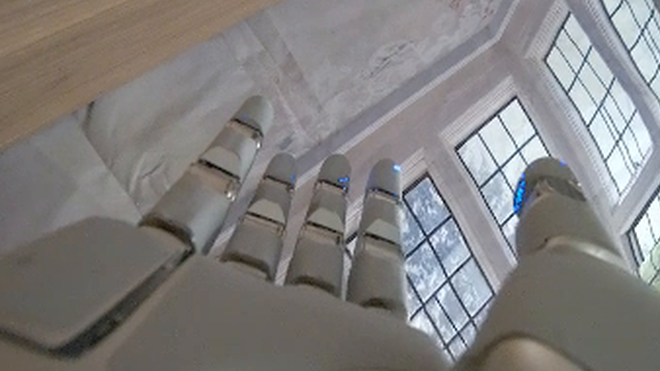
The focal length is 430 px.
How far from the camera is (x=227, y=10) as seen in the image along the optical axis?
0.52 meters

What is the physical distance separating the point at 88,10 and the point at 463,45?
1.803 feet

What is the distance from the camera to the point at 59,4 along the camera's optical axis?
31.5cm

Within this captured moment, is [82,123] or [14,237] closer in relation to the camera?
[14,237]

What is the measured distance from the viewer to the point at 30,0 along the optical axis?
29.2cm

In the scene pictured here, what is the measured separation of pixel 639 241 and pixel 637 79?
302 mm

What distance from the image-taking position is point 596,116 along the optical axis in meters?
0.80

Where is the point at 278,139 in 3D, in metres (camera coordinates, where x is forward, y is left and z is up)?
(0.562, 0.066, 0.054)

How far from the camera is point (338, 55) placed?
61.7cm

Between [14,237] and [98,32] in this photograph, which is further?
[14,237]

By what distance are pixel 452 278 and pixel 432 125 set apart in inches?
8.28

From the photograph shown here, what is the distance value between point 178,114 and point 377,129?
26.4cm

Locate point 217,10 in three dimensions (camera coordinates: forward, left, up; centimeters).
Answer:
(49.6, 12.6, 18.2)

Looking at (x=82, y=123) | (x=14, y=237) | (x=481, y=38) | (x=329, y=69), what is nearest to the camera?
(x=14, y=237)

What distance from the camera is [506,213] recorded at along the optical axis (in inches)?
26.74

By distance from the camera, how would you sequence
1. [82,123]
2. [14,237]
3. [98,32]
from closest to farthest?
1. [98,32]
2. [14,237]
3. [82,123]

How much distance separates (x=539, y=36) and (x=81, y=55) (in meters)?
0.72

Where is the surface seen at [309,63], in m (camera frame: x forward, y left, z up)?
(0.599, 0.027, 0.155)

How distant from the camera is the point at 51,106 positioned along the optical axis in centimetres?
44.1

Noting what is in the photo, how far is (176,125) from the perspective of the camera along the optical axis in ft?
1.72

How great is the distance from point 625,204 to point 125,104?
0.87m

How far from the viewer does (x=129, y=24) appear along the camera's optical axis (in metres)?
0.40
